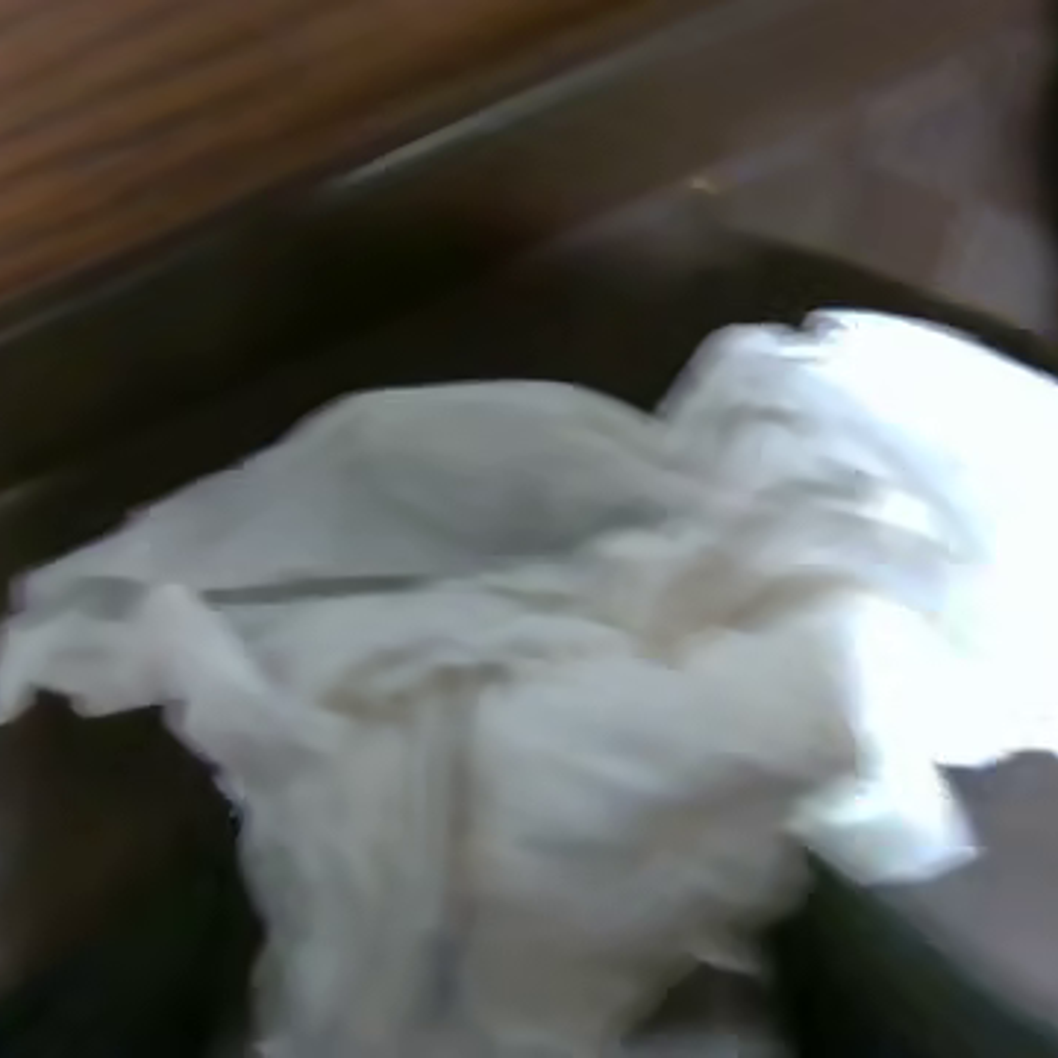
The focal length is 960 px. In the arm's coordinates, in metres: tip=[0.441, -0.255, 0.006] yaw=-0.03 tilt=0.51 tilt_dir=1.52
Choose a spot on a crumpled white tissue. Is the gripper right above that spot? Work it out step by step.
Crumpled white tissue: at (601, 648)
Where the gripper would land: (476, 866)
Offset right in the image ≈ 0.010 m
Offset up in the image ≈ 0.023 m
Image right, in the arm's axes = (cos(yaw), sin(yaw)) = (cos(-0.03), sin(-0.03)) = (1.000, -0.030)
Image up, in the arm's axes = (-sin(yaw), cos(yaw)) = (0.030, 1.000)
Move = offset right · image right + offset up · image up = 0.010 · (1.000, -0.030) + 0.023 · (0.030, 1.000) = (0.011, 0.023) m
New position = tip + move = (0.441, -0.255) + (0.011, 0.023) = (0.452, -0.232) m
Length of the move = √(0.011² + 0.023²) = 0.025 m
Lined up (within 0.02 m)? 0.025 ≥ 0.02, so no
